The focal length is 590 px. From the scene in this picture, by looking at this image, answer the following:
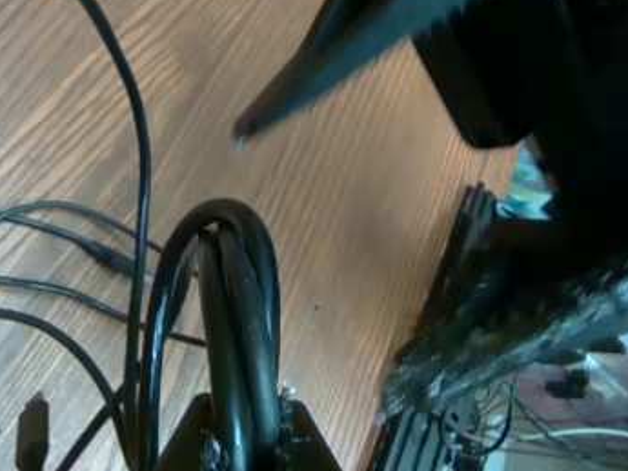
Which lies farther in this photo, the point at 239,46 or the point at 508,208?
the point at 508,208

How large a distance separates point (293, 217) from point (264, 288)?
1.321 feet

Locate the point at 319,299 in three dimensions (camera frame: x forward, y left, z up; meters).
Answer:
(0.496, -0.003, -0.053)

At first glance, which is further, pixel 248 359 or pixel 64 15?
pixel 64 15

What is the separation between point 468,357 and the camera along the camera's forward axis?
14.4 centimetres

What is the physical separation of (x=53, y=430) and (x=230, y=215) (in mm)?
303

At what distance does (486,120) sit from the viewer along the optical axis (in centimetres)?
17.9

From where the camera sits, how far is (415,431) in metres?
0.509

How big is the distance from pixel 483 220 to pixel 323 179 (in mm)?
195

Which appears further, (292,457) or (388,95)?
(388,95)

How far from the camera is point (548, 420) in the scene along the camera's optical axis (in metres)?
1.760

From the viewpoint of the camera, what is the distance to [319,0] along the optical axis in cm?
56.6

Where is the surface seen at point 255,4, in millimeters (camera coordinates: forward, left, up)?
(515, 52, 205)

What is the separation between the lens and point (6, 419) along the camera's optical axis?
333 mm

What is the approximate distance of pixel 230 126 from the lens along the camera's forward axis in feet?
1.551

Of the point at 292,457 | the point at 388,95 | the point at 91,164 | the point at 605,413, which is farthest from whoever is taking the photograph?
the point at 605,413

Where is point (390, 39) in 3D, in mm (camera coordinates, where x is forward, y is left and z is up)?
(120, -15, 40)

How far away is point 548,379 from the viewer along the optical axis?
1.791 meters

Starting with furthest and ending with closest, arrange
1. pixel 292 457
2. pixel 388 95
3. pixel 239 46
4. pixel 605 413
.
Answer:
pixel 605 413, pixel 388 95, pixel 239 46, pixel 292 457

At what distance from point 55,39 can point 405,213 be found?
13.65 inches

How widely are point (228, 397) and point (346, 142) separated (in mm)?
487

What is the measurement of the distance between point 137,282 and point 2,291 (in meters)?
0.083

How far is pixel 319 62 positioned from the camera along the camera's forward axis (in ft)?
0.392
